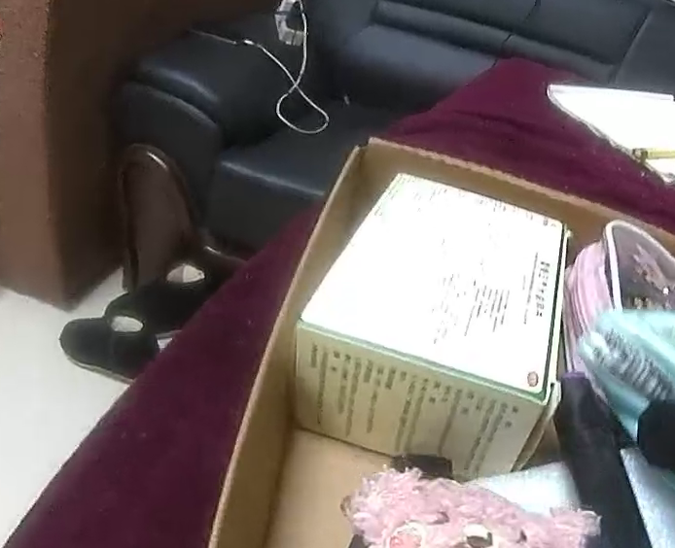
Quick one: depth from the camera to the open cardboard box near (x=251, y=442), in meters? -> 0.142 meters
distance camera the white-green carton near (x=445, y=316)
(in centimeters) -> 16.9 centimeters
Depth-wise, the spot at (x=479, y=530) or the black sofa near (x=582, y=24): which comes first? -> The spot at (x=479, y=530)
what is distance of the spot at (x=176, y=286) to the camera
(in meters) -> 1.329 meters
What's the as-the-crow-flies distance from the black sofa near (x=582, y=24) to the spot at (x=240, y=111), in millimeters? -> 807 millimeters
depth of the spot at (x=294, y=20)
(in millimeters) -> 1414 millimeters
